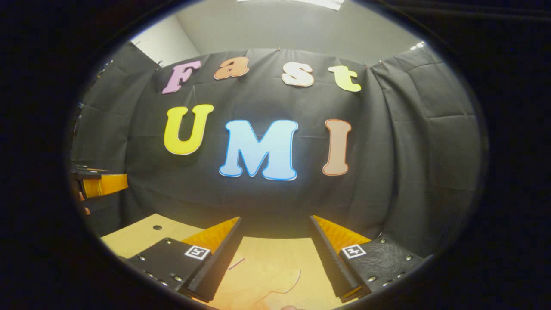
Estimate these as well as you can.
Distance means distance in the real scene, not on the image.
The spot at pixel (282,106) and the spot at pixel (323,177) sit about 45.4 cm from each other.
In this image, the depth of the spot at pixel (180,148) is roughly 59.4 cm.
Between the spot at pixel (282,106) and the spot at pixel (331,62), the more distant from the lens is the spot at pixel (331,62).
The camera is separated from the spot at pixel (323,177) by 62.7 cm.
